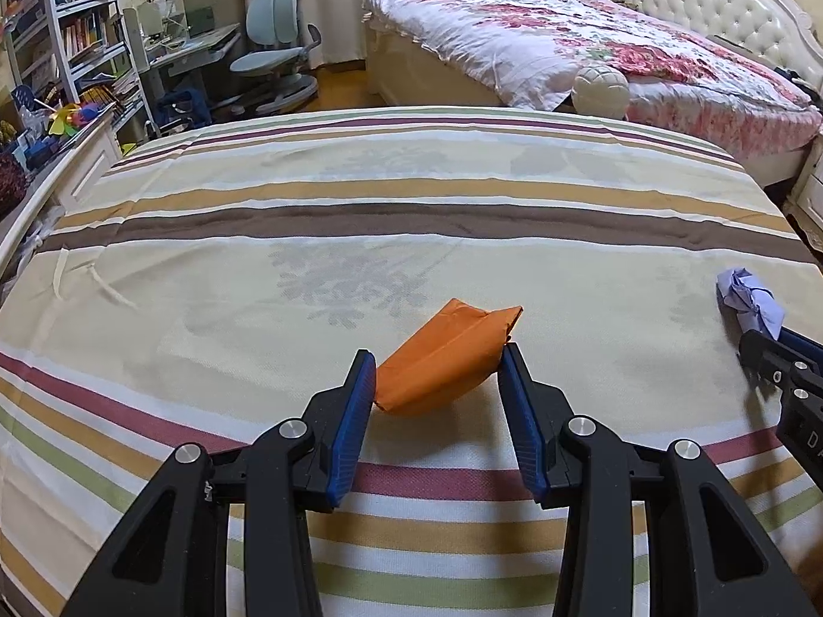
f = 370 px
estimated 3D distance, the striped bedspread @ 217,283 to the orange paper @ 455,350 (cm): 14.5
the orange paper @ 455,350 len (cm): 5.0
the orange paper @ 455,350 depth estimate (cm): 11.5
